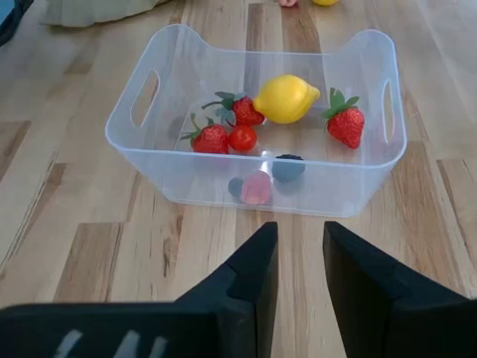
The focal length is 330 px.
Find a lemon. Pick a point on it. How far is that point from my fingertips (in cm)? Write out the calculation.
Where the fingertips would meet: at (306, 235), depth: about 10.9 cm
Lemon: at (286, 99), depth: about 27.6 cm
Ahead = object depth - fingertip depth = 27.6 - 10.9 = 16.7 cm
Right of the fingertips: about 0.0 cm
Down from the fingertips: about -8.7 cm
Straight-line distance = sqrt(ahead^2 + right^2 + down^2) = sqrt(16.7^2 + 0.0^2 + (-8.7)^2) = 18.8 cm
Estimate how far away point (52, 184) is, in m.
0.288
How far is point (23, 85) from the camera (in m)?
0.361
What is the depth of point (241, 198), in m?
0.256
